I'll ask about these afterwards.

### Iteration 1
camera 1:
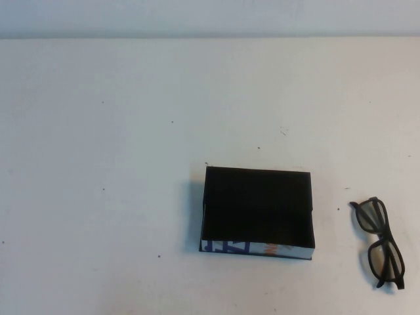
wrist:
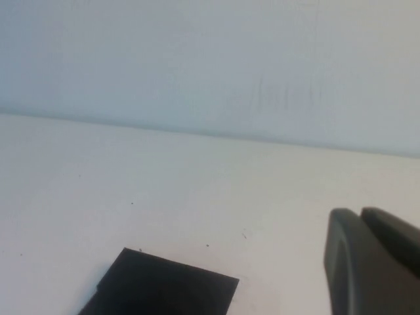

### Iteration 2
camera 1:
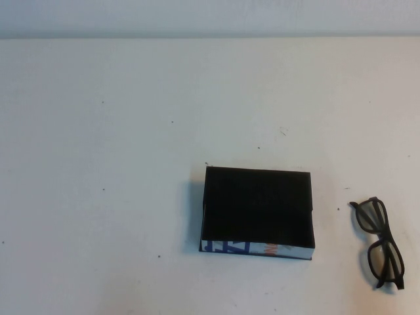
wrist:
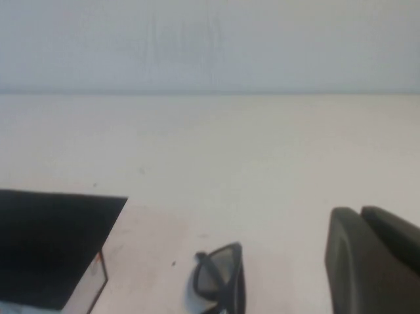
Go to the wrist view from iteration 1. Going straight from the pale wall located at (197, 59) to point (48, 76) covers 36.9 cm.
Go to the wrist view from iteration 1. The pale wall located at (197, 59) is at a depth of 77.5 cm.
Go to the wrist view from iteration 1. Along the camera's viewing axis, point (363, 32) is 67.1 cm out.
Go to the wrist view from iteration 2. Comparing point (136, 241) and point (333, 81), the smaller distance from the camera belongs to point (136, 241).
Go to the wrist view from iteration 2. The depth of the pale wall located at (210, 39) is 67.7 cm.
